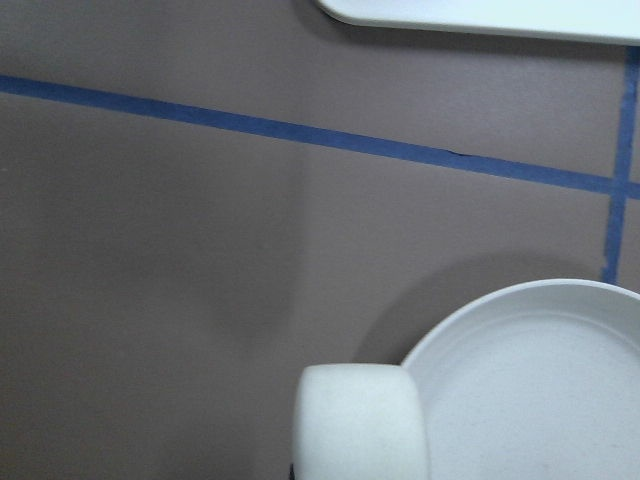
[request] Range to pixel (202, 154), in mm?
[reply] 260 mm
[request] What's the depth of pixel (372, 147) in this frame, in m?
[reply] 0.263 m
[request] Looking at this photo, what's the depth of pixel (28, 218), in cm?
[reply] 25.3 cm
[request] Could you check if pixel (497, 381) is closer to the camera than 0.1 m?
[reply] No
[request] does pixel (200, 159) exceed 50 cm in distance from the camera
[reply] No
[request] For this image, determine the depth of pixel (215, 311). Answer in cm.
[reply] 25.3 cm
